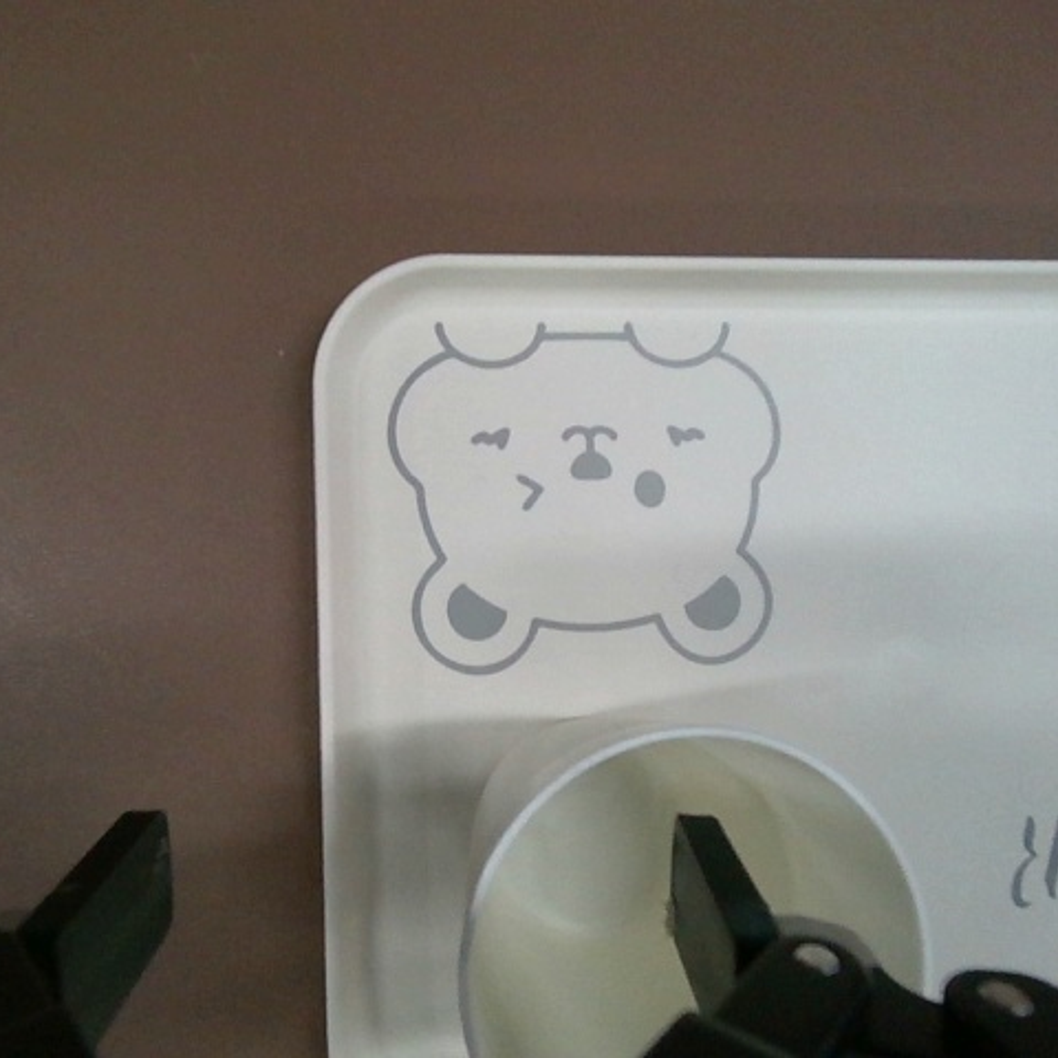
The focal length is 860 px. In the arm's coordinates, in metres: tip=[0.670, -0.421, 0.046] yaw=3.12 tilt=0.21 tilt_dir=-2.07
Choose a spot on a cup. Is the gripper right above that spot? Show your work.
Cup: pixel (598, 884)
Spot straight below the gripper: (414, 808)
Offset right in the image ≈ 0.046 m
Offset up in the image ≈ -0.021 m
Image right, in the arm's axes = (cos(yaw), sin(yaw)) = (cos(3.12), sin(3.12)) = (-1.000, 0.022)
Image up, in the arm's axes = (-sin(yaw), cos(yaw)) = (-0.022, -1.000)
Move = offset right · image right + offset up · image up = 0.046 · (-1.000, 0.022) + (-0.021) · (-0.022, -1.000) = (-0.046, 0.022) m
New position = tip + move = (0.670, -0.421) + (-0.046, 0.022) = (0.624, -0.399) m
Length of the move = √((-0.046)² + 0.022²) = 0.051 m
Lined up (within 0.02 m)? 0.051 ≥ 0.02, so no
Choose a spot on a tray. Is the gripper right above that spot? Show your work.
Tray: pixel (929, 463)
Spot straight below the gripper: (414, 808)
Offset right in the image ≈ 0.141 m
Offset up in the image ≈ 0.086 m
Image right, in the arm's axes = (cos(yaw), sin(yaw)) = (cos(3.12), sin(3.12)) = (-1.000, 0.022)
Image up, in the arm's axes = (-sin(yaw), cos(yaw)) = (-0.022, -1.000)
Move = offset right · image right + offset up · image up = 0.141 · (-1.000, 0.022) + 0.086 · (-0.022, -1.000) = (-0.143, -0.083) m
New position = tip + move = (0.670, -0.421) + (-0.143, -0.083) = (0.527, -0.504) m
Length of the move = √((-0.143)² + (-0.083)²) = 0.165 m
Lined up (within 0.02 m)? 0.165 ≥ 0.02, so no
